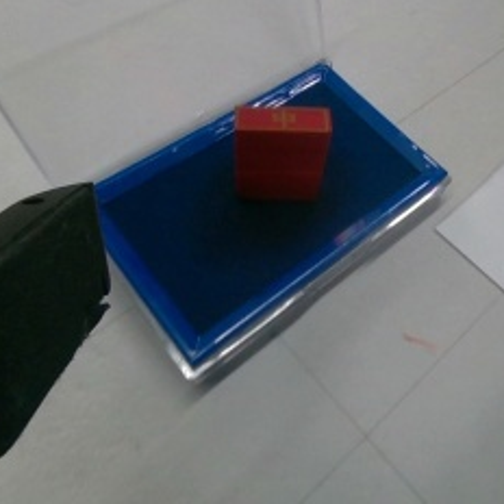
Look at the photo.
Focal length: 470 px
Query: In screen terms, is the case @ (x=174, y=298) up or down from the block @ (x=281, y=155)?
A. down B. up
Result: A
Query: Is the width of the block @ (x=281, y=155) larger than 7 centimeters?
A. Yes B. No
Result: B
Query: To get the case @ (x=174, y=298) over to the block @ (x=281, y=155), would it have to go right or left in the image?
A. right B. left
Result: A
